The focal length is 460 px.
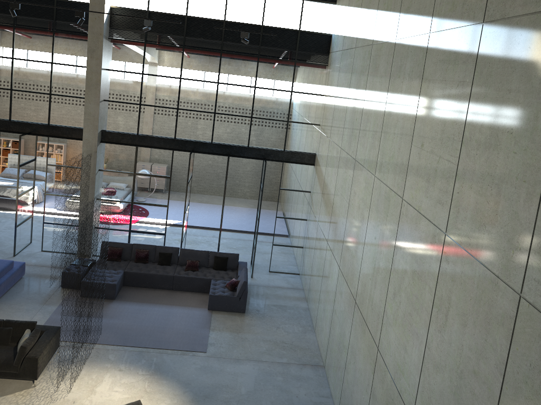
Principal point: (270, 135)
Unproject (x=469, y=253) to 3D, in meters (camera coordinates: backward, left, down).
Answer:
(-4.56, -1.96, 1.17)

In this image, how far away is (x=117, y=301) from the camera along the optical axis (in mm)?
11503

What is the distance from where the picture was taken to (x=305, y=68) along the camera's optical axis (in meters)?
13.5

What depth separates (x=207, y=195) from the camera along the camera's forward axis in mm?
21898

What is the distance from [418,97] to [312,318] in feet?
24.6

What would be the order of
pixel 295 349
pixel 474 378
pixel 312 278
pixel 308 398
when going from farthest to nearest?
pixel 312 278
pixel 295 349
pixel 308 398
pixel 474 378

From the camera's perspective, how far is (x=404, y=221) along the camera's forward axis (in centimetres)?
631

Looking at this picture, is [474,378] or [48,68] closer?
[474,378]

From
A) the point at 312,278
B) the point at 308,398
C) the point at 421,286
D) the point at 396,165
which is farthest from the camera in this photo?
the point at 312,278

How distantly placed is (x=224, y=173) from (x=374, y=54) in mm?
14172

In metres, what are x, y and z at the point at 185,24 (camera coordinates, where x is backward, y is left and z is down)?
(-13.13, 2.42, -3.13)

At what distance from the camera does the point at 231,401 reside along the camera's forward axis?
8.57m

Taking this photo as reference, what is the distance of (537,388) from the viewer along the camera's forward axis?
11.2 feet

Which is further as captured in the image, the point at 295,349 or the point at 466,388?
the point at 295,349

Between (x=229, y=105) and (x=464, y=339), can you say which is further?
(x=229, y=105)

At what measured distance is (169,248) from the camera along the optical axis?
13091 mm

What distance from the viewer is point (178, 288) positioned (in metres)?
12.4

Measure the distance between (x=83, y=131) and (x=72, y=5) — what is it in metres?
3.55

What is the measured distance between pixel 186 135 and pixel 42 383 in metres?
7.07

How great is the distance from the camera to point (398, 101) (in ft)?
23.3

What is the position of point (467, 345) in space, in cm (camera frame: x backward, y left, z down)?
(-440, -187, 200)

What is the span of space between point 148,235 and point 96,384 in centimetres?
561

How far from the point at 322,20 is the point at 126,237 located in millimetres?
8669
